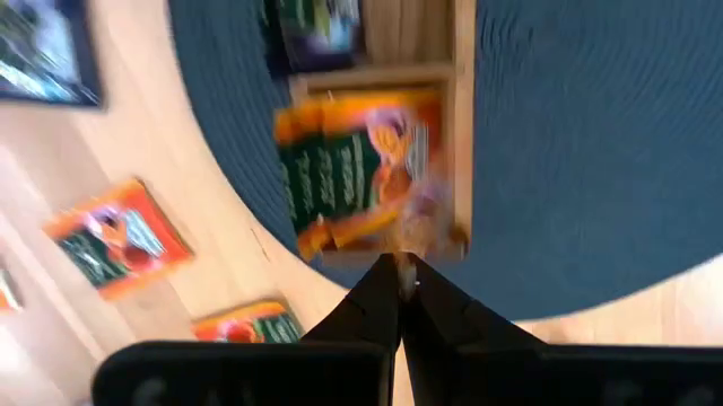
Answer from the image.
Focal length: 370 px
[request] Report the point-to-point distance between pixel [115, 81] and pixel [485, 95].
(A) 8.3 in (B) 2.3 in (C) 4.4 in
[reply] A
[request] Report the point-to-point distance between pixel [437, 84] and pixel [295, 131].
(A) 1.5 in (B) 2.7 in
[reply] B
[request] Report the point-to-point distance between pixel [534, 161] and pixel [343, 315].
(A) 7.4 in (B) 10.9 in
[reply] A
